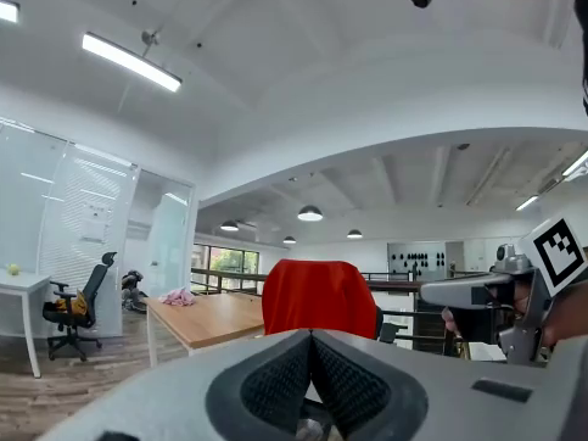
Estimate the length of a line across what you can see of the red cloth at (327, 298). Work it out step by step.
Real size ≈ 40.5 cm
Edge pixels: (263, 296), (373, 300)
Size in pixels = √((373 - 263)² + (300 - 296)²) = 110 px
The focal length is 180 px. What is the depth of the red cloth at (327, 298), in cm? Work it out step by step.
Depth = focal length × real size / size in pixels = 180 × 40.5 / 110 = 66.3 cm
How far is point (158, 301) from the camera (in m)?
1.161
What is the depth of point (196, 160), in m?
2.874
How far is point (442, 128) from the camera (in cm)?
118.4
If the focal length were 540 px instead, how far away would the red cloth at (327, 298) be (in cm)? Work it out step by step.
Depth = focal length × real size / size in pixels = 540 × 40.5 / 110 = 198.8 cm
